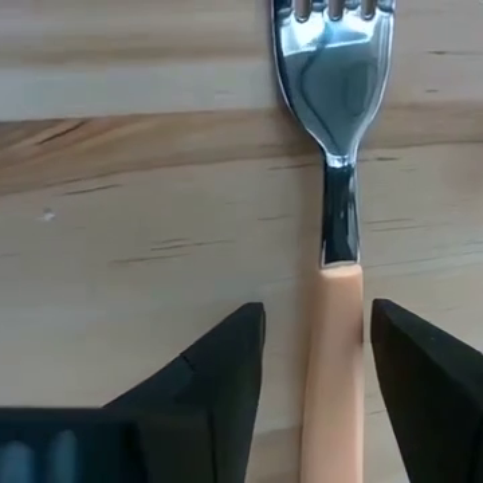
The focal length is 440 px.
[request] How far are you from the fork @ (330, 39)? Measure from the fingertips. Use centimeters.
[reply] ~6 cm
